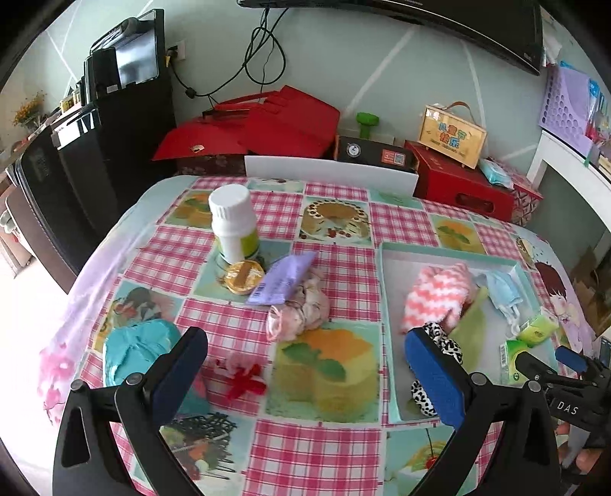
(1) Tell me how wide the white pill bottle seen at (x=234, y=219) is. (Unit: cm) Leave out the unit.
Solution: 5.6
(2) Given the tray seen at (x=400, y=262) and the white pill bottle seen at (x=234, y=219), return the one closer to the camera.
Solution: white pill bottle
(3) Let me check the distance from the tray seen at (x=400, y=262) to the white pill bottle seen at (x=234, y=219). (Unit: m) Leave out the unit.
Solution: 0.234
